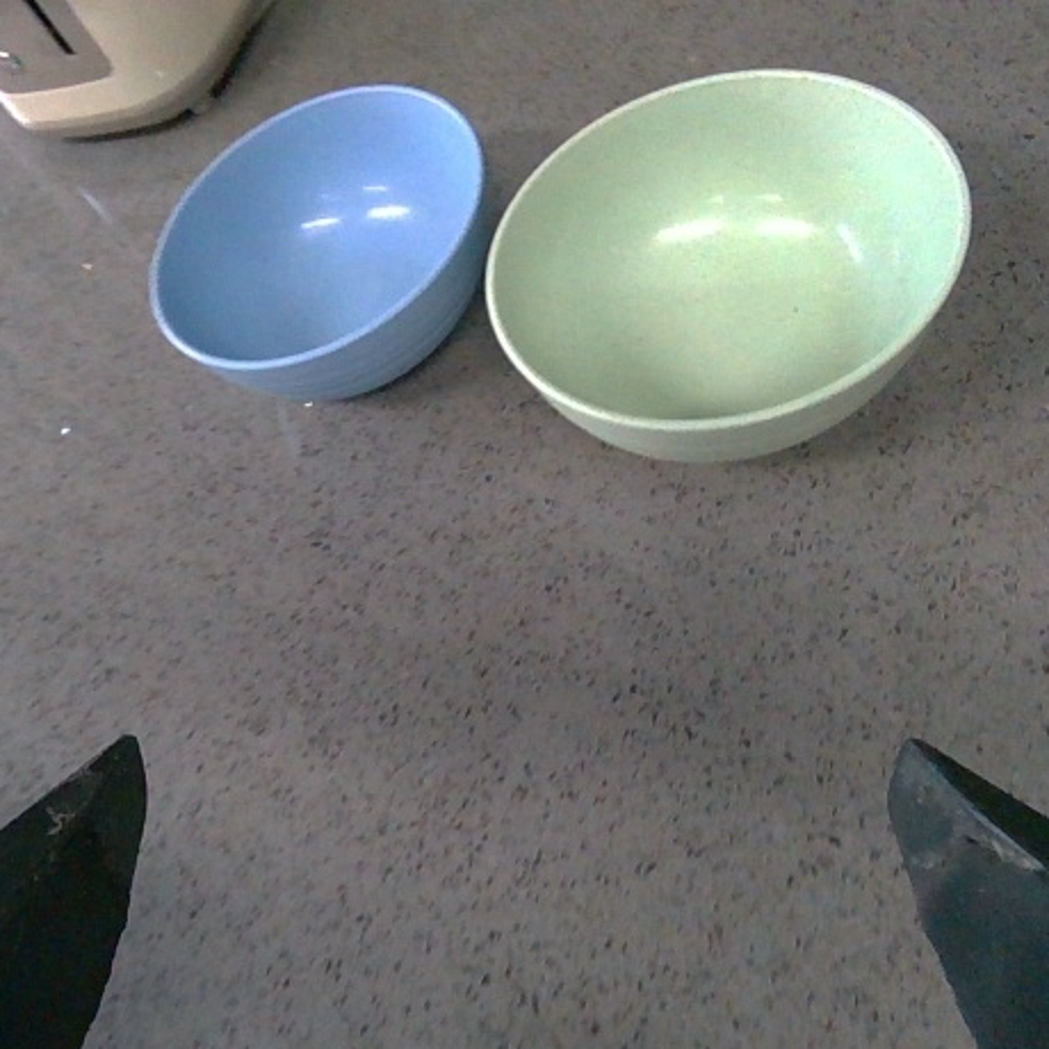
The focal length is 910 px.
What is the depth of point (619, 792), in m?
0.260
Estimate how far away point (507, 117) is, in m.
0.403
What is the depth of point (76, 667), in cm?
35.2
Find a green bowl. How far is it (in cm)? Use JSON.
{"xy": [728, 261], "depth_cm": 31.5}
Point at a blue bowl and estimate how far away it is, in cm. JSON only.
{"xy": [318, 261], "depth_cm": 38.4}
